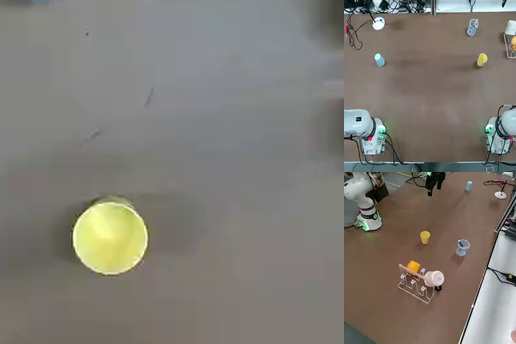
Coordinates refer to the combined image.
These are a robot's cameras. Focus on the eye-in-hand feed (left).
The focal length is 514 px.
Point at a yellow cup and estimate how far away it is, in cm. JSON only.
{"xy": [110, 238], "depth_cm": 55.9}
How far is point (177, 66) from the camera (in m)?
0.576
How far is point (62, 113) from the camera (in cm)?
58.3
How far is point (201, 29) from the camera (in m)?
0.570
